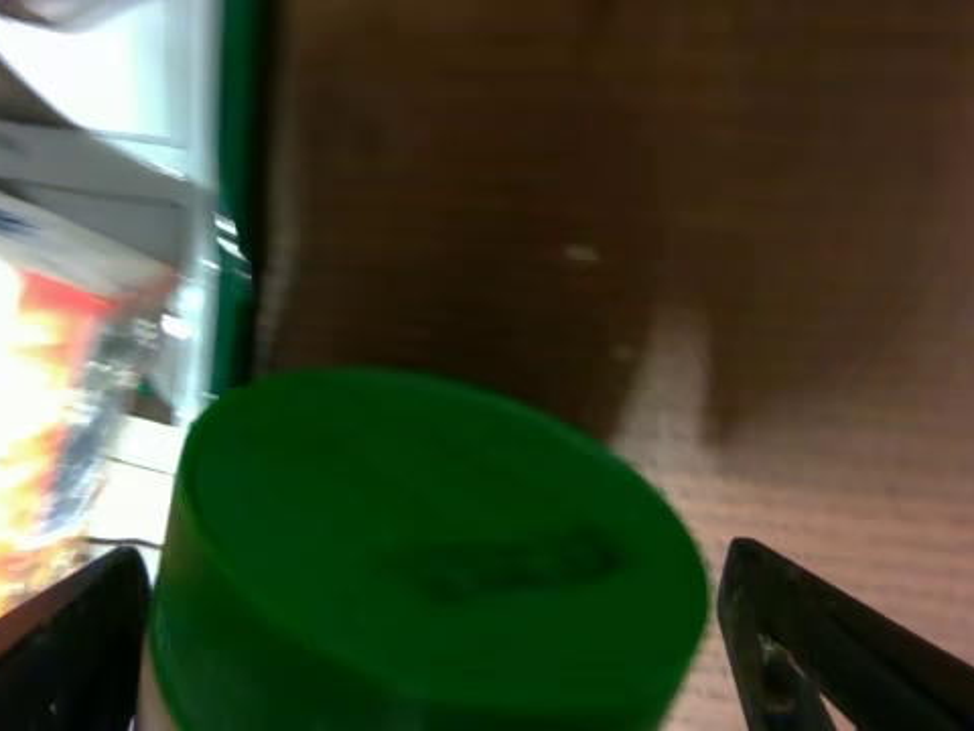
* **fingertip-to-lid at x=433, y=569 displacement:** 0.1 centimeters right; 2.4 centimeters up; 2.0 centimeters back
